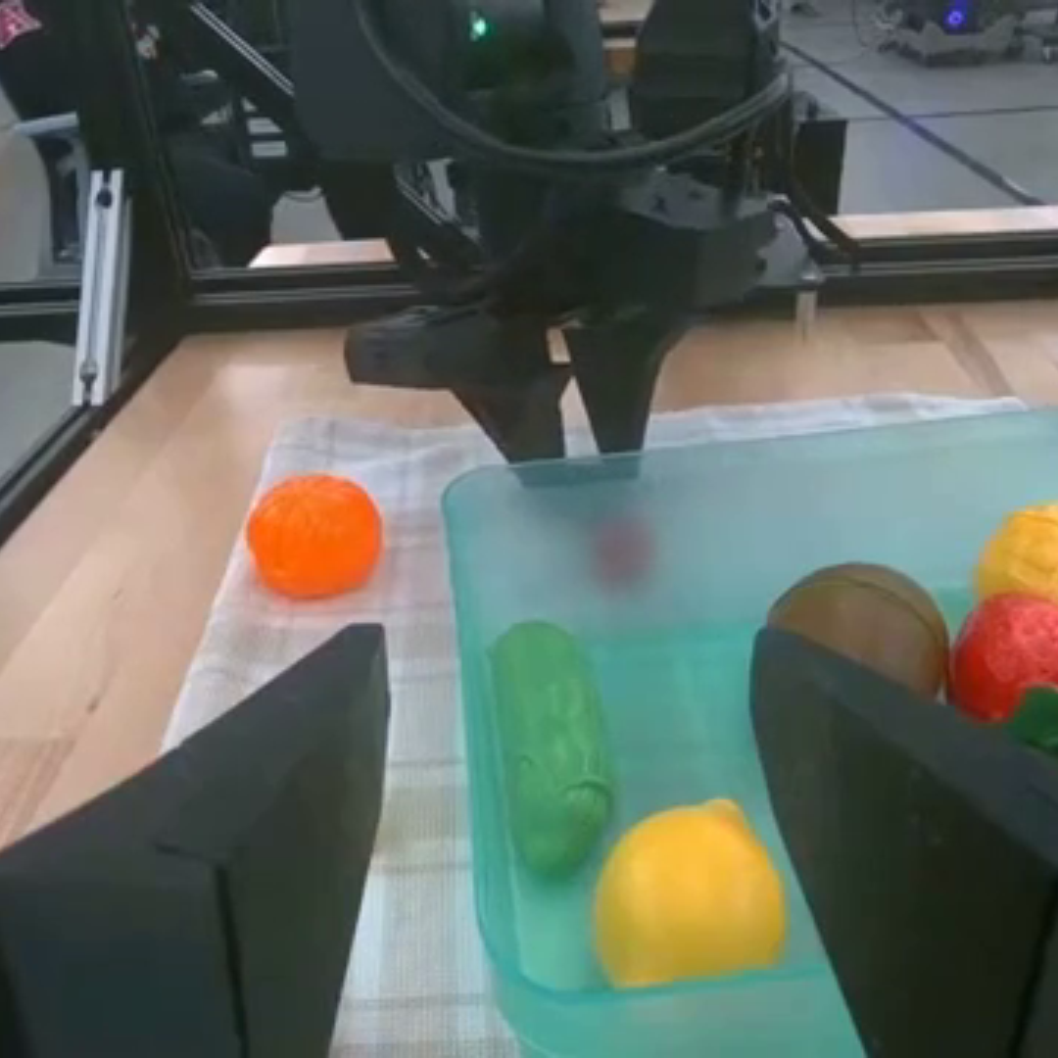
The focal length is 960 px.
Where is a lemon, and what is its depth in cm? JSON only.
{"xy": [692, 894], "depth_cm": 20.6}
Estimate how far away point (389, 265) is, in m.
0.647
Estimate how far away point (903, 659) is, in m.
0.263
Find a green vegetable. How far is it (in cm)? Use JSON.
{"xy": [559, 789], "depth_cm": 25.4}
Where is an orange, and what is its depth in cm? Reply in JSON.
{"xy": [312, 530], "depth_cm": 36.2}
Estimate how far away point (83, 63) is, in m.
0.553
